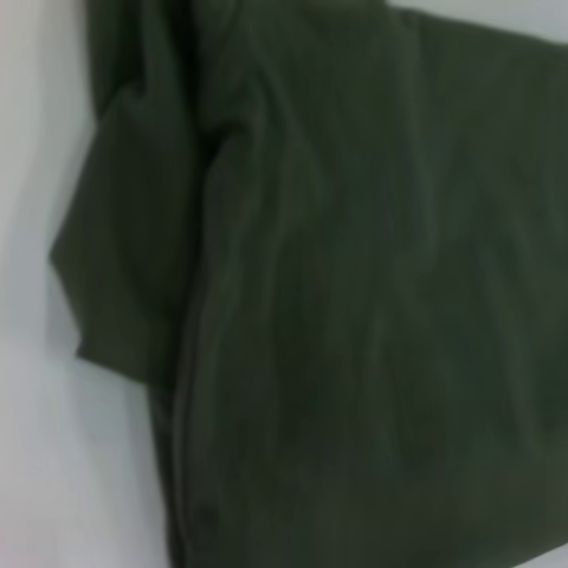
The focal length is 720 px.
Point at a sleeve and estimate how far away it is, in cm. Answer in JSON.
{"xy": [123, 253], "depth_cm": 21.9}
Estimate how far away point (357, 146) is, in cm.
28.6
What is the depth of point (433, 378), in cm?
28.7
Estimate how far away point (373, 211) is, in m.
0.284
